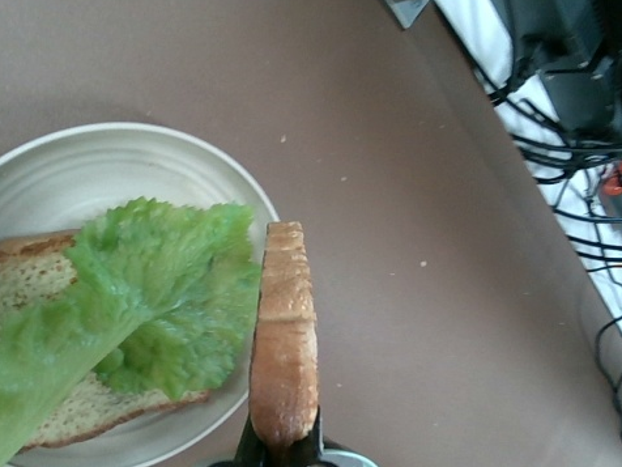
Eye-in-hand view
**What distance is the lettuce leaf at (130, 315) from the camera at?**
Roughly 22.0 cm.

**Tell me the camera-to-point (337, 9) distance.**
Roughly 33.9 cm.

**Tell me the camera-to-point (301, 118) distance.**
Somewhere near 34.2 cm.

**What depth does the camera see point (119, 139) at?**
About 25.9 cm.

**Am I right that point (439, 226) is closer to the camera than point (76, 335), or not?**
no

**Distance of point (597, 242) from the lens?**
Maybe 62.7 cm.

